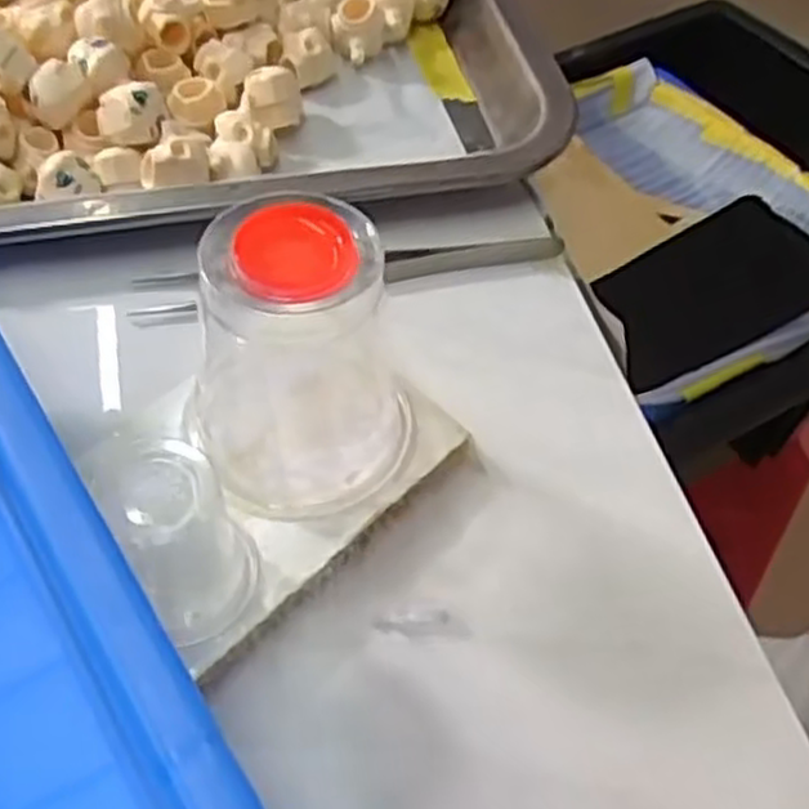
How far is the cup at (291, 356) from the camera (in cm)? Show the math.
Opposite edges: (304, 195), (304, 520)
Real span ≈ 7.7 cm
Apparent span = 520 − 195 = 325 px
Focal length ≈ 930 px
Distance from the camera = focal length × real span ÷ apparent span = 930 × 7.7 ÷ 325 = 22.0 cm
